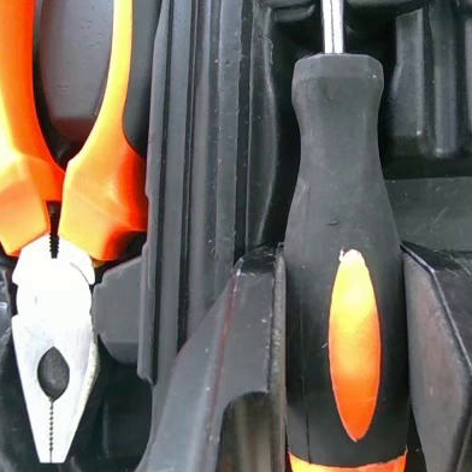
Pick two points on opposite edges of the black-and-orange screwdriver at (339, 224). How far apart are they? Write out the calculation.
True span ≈ 1.8 cm
Edge pixels: (287, 225), (393, 223)
Span in pixels = √((393 − 287)² + (225 − 223)²) = 106 px
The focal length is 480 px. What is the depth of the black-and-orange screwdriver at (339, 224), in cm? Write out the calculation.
Distance = focal length × true span / span in pixels = 480 × 1.8 / 106 = 8.2 cm
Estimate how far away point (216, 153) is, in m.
0.094
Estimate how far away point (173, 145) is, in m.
0.094
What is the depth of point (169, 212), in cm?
9.4
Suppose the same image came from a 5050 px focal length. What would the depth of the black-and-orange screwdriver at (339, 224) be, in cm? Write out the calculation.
Distance = focal length × true span / span in pixels = 5050 × 1.8 / 106 = 85.8 cm
